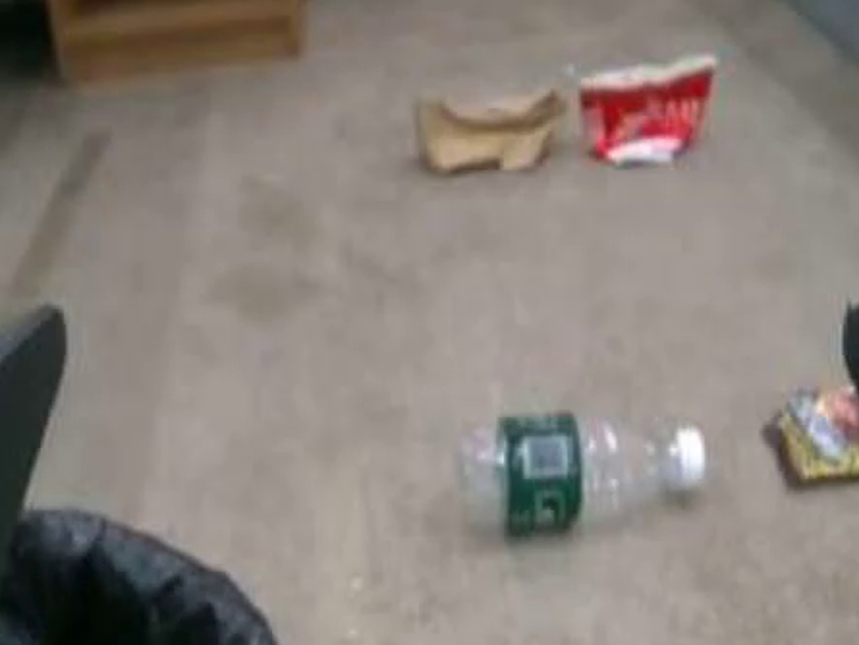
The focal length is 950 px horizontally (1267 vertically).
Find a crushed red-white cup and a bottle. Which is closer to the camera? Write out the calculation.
Crushed red-white cup: pixel (645, 112), depth ~ 114.1 cm
Bottle: pixel (541, 476), depth ~ 66.1 cm
Depths: 66.1 < 114.1
Closer: bottle
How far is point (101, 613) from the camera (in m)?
0.272
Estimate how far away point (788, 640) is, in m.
0.596
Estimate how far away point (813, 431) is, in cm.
72.1
